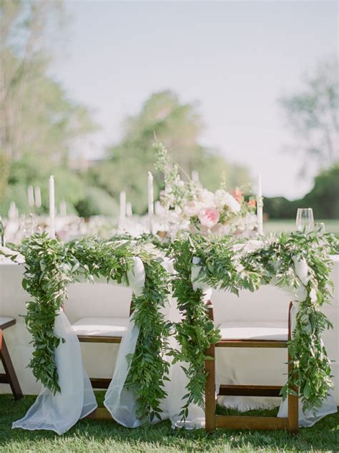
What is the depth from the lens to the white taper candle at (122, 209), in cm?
482.0
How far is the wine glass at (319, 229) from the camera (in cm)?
252.5
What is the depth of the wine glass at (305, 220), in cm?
265.0
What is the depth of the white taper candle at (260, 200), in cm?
298.8
